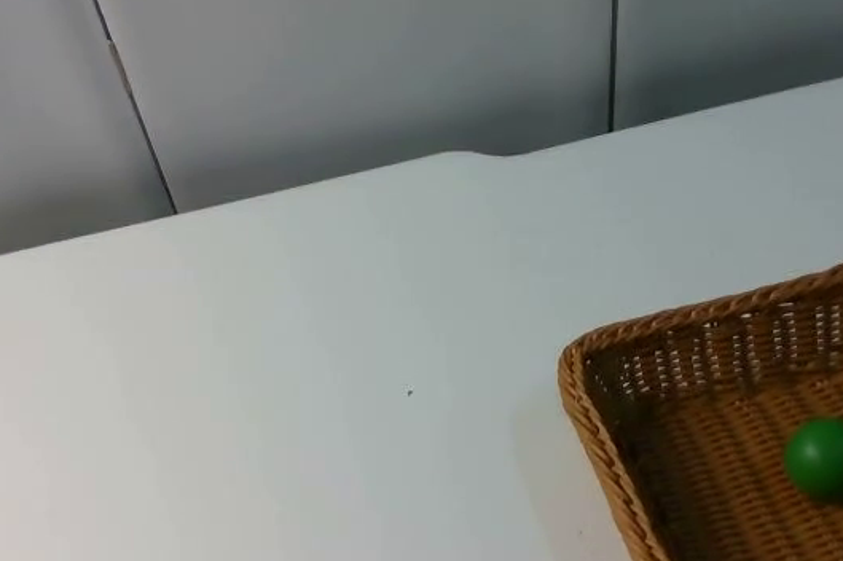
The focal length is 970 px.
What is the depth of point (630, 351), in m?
0.582
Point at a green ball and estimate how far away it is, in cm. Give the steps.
Pixel: (827, 453)
Opposite edges: (827, 418), (827, 498)
Size in the image = 498 - 418 = 80 px
Physical size ≈ 4.3 cm
Distance = focal length * physical size / size in the image = 970 * 4.3 / 80 = 52.1 cm
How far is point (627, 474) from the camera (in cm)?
51.9
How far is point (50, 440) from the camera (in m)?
0.664
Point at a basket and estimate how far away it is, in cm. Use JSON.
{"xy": [686, 400], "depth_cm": 60.5}
